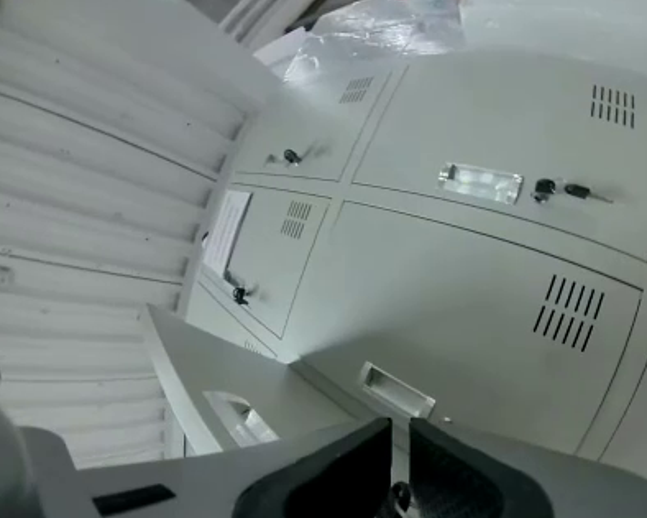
Query: What's the distance between the spot at pixel (x=560, y=125) and the spot at pixel (x=281, y=326)?
a: 0.18 metres
b: 0.52 metres
c: 0.26 metres
d: 0.37 metres
Result: b: 0.52 metres
Query: Is the spot at pixel (x=281, y=326) more remote from the camera than the spot at pixel (x=224, y=290)?
a: Yes
b: No
Result: b: No
Query: Is the spot at pixel (x=527, y=204) at a shallower depth than the spot at pixel (x=304, y=242)?
a: Yes
b: No
Result: a: Yes
Query: From the spot at pixel (x=481, y=106), how far is the spot at pixel (x=181, y=194)?
a: 1.74 metres
b: 1.05 metres
Result: a: 1.74 metres
Query: please estimate depth for the spot at pixel (x=181, y=194)
a: 1.60 metres
b: 6.31 metres
c: 0.81 metres
d: 3.18 metres
Result: a: 1.60 metres
Query: Which is closer: the spot at pixel (x=560, y=125), the spot at pixel (x=481, y=106)?
a: the spot at pixel (x=560, y=125)
b: the spot at pixel (x=481, y=106)
Result: a: the spot at pixel (x=560, y=125)
